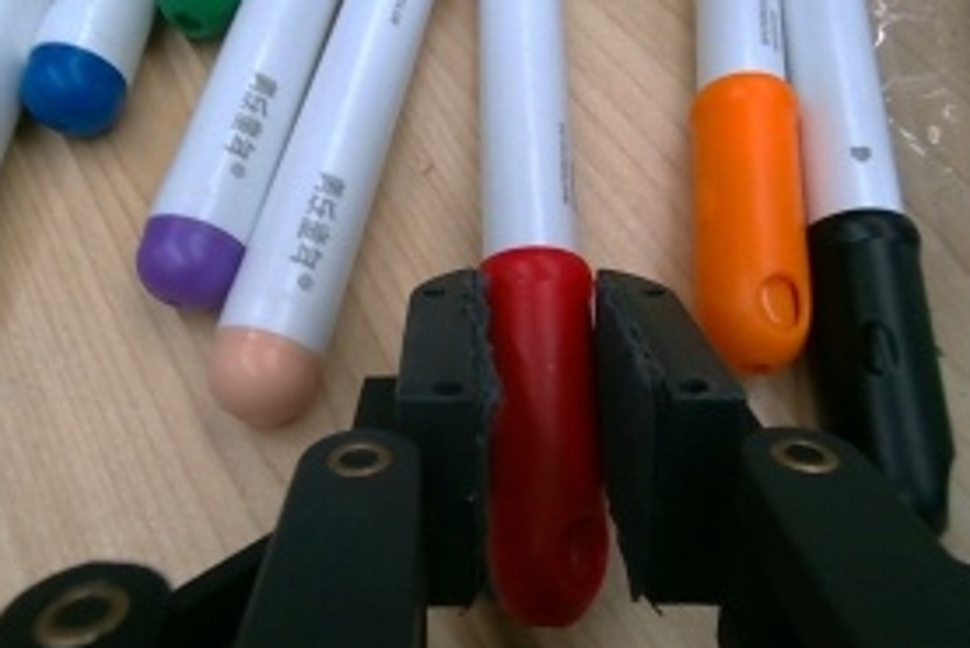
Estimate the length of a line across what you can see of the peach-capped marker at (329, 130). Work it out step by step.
Real span: about 1.4 cm
Edge pixels: (299, 120), (385, 148)
Span in pixels = sqrt((385 - 299)^2 + (148 - 120)^2) = 90 px
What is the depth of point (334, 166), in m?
0.111
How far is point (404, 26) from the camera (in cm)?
12.5
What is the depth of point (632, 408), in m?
0.074
